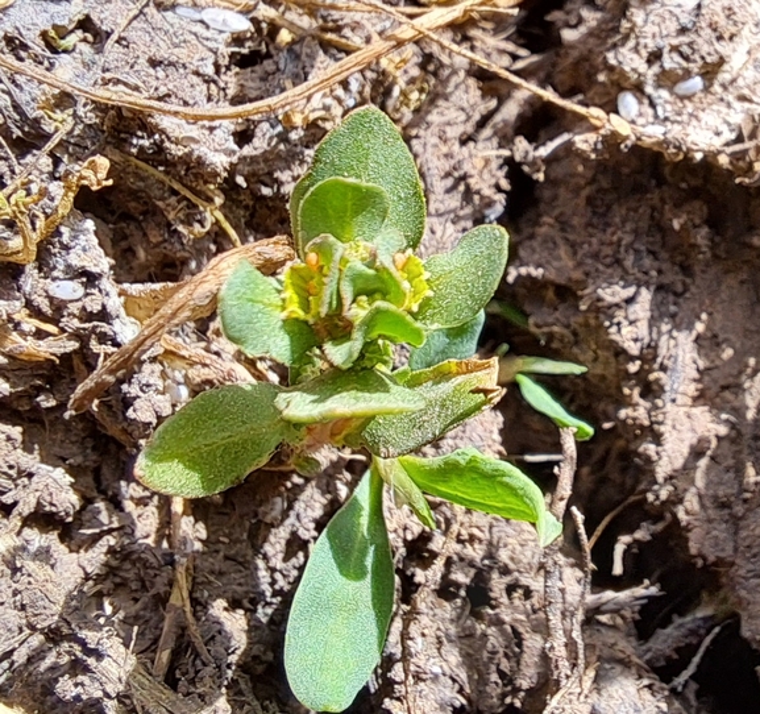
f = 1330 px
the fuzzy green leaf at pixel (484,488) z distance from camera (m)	0.12
